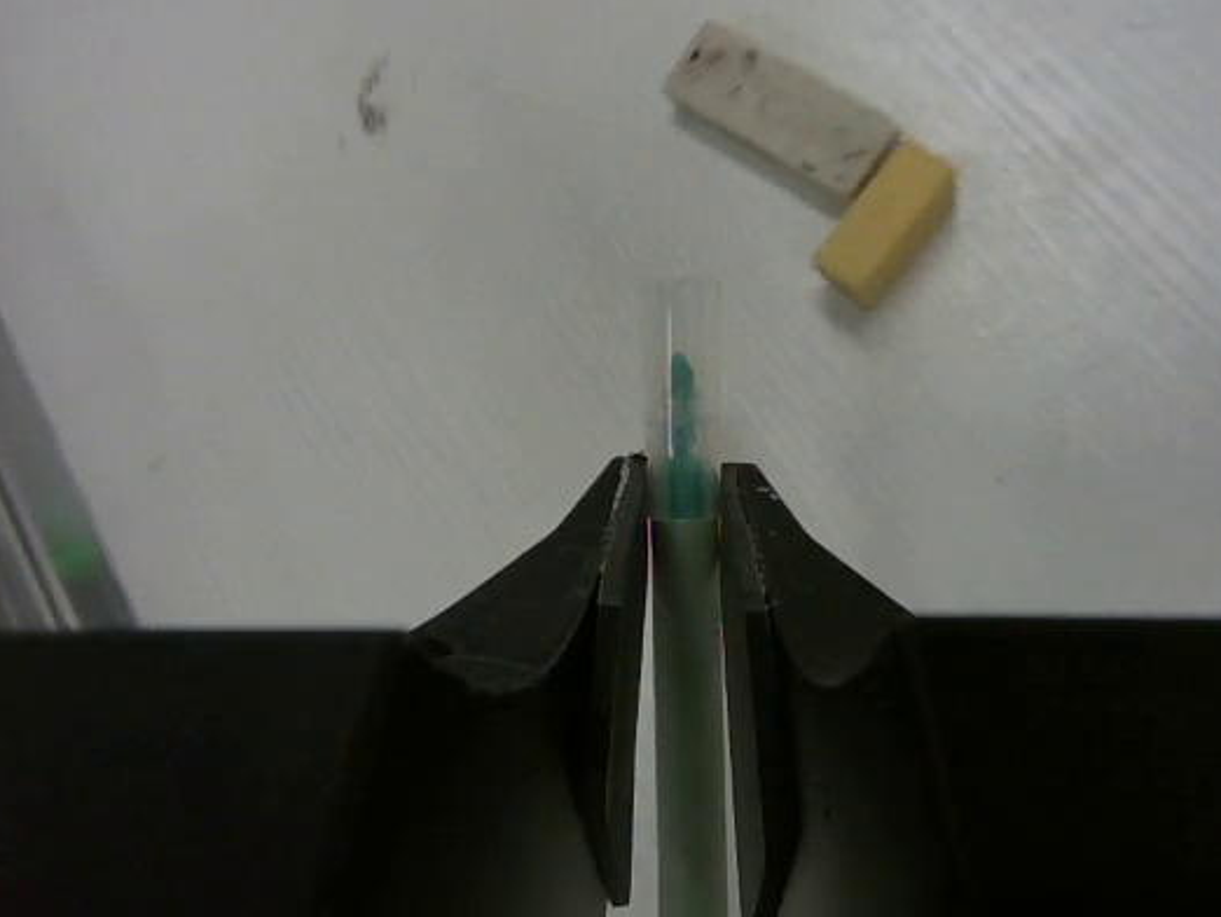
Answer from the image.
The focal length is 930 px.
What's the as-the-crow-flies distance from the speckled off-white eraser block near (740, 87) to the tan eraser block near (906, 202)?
The distance from the speckled off-white eraser block near (740, 87) to the tan eraser block near (906, 202) is 0.051 m.
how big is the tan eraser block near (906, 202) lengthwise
The overall length of the tan eraser block near (906, 202) works out to 0.033 m.
